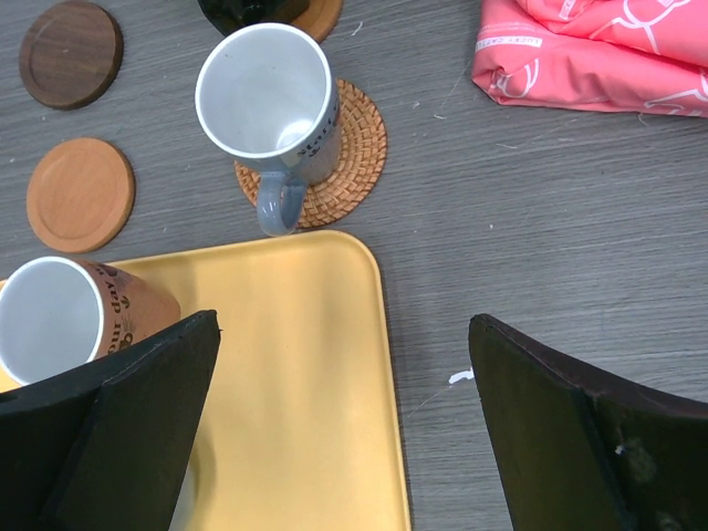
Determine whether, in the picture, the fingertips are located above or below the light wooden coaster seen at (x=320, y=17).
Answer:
Below.
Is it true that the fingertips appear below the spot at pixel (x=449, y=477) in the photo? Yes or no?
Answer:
No.
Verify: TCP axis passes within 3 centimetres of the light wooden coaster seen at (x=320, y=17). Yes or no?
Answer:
yes
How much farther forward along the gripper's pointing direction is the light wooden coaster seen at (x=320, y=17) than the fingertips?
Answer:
Approx. 24.9 centimetres.
